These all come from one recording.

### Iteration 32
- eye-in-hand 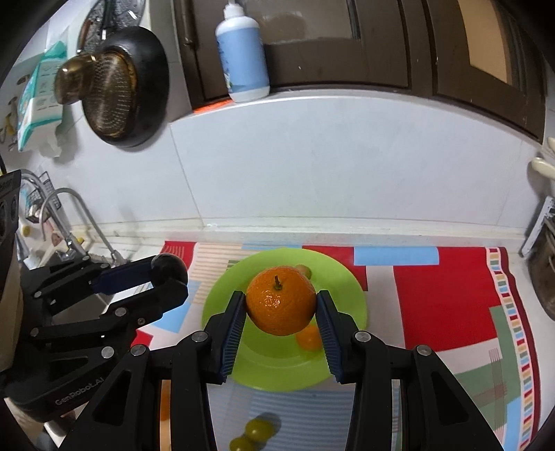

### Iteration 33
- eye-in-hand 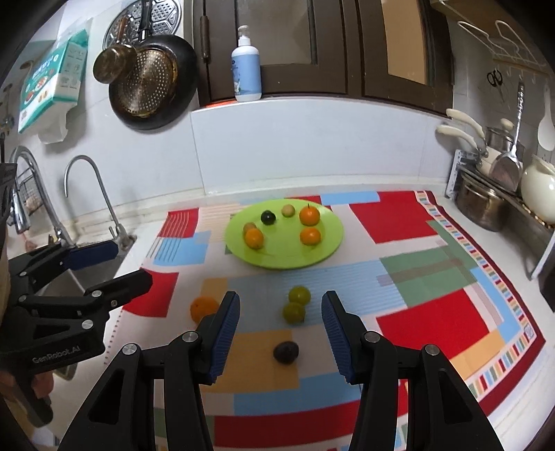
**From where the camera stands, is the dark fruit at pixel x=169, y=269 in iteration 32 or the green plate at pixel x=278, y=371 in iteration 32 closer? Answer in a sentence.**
It's the dark fruit.

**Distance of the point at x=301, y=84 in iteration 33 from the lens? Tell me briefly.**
Somewhere near 0.411 metres.

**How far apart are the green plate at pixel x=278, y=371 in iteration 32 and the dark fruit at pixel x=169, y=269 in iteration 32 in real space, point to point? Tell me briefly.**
Looks like 0.169 metres.

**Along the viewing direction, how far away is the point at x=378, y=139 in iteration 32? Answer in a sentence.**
The depth is 0.235 metres.

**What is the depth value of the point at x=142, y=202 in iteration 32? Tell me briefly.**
0.381 metres, roughly.

